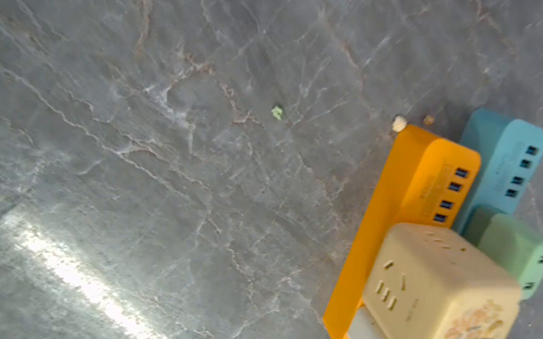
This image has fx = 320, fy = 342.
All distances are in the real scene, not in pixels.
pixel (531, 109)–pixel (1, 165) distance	0.33 m
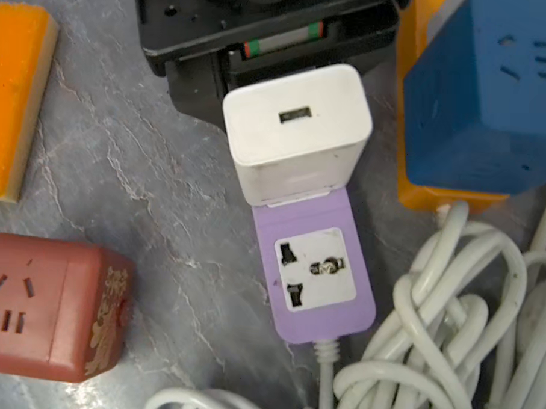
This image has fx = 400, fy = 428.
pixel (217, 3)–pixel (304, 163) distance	0.06 m
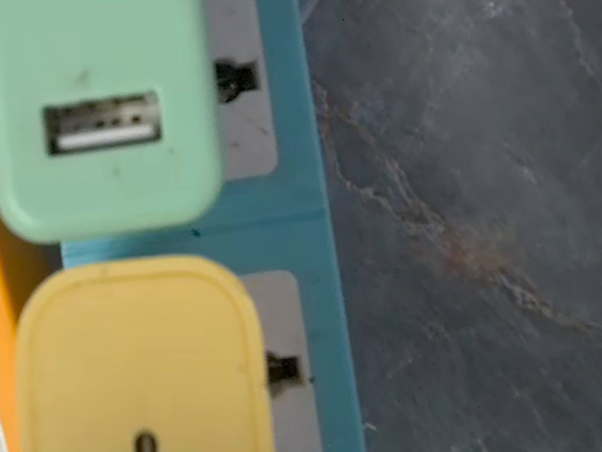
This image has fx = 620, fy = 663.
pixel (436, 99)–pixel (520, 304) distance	0.05 m
